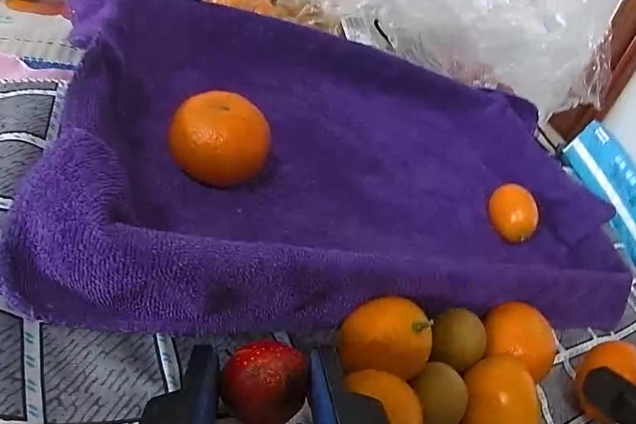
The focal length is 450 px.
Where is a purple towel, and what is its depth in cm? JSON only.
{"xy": [378, 179], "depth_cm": 24.0}
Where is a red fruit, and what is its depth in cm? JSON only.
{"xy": [264, 378], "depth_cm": 11.3}
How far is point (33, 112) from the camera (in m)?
0.175
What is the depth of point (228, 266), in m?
0.122
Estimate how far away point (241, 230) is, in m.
0.175
